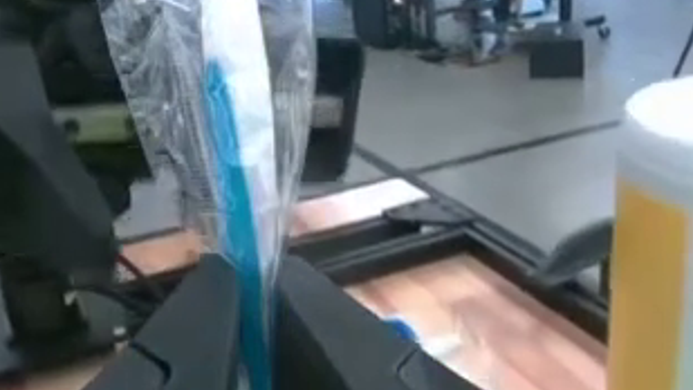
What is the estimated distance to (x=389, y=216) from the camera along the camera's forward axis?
698 mm

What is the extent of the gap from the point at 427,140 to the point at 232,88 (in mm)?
3394

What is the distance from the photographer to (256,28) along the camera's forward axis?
90 millimetres

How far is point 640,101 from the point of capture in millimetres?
339

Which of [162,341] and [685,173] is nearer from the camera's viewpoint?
[162,341]

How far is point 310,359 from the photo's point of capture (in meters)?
0.080

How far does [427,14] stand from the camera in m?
4.897

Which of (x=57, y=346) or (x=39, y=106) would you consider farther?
(x=57, y=346)

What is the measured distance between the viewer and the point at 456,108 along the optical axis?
12.606ft

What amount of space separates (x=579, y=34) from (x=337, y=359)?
4.608m

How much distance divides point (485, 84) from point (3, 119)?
4.135m

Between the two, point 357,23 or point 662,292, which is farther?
point 357,23

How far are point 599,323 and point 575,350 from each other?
0.026 meters

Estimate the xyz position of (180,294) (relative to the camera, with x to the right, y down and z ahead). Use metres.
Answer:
(-0.020, 0.012, 0.088)

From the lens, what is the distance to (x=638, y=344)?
0.349 meters

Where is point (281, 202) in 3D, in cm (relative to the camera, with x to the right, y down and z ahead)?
(-0.9, 0.1, 9.5)

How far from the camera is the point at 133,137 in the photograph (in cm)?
22.2
